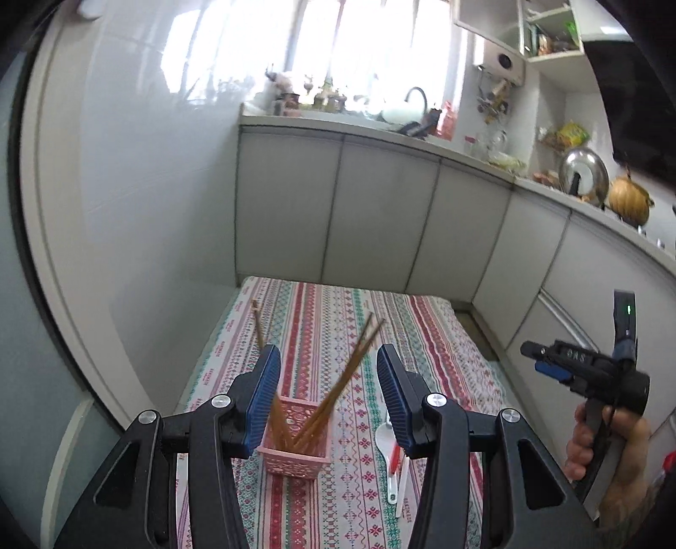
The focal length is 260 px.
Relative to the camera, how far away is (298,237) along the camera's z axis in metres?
1.086

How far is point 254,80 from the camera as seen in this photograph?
817mm

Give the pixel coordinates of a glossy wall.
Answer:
[148, 190]

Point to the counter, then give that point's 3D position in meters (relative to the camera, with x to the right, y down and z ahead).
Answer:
(454,156), at (0.509, -0.529, 0.881)

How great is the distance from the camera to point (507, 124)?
1.187 m

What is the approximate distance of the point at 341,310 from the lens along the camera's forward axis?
641 millimetres

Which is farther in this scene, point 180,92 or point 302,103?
point 302,103

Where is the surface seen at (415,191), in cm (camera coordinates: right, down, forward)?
(35.1, -38.5, 97.9)

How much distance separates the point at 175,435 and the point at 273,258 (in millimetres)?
1107

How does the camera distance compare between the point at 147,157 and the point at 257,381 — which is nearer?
the point at 257,381

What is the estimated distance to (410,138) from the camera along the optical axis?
33.63 inches

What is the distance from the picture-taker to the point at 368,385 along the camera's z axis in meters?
0.454

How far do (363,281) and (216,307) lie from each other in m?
0.661

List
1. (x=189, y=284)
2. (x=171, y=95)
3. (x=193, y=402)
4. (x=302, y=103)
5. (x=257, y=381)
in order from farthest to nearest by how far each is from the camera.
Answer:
(x=302, y=103) → (x=189, y=284) → (x=171, y=95) → (x=193, y=402) → (x=257, y=381)

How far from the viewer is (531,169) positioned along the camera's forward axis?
3.513 feet

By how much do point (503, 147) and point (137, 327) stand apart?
1898 millimetres

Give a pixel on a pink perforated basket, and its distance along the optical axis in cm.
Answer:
[296, 448], 28.4 cm

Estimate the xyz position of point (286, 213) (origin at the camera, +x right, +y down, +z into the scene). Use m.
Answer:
(-0.178, -0.298, 1.030)

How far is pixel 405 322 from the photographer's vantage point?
63.4cm

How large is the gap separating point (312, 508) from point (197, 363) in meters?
0.701
